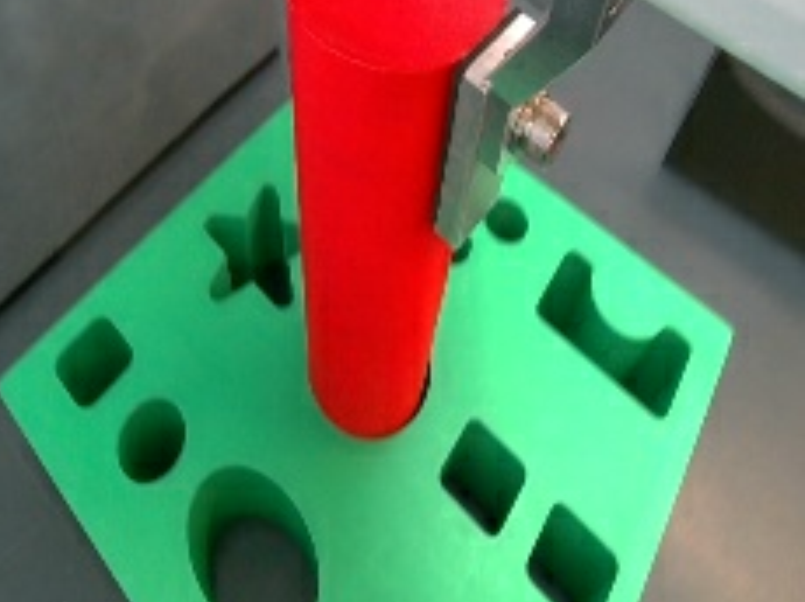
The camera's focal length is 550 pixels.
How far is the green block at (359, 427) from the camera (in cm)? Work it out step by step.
Actual size: about 25.3 cm
Edges: (64, 322), (660, 535)
Apparent size = sqrt((660 - 64)^2 + (535 - 322)^2) = 633 px
Distance from the camera = focal length * actual size / apparent size = 550 * 25.3 / 633 = 22.0 cm
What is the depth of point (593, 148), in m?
0.367
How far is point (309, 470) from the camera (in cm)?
21.4
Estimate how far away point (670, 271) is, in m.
0.322
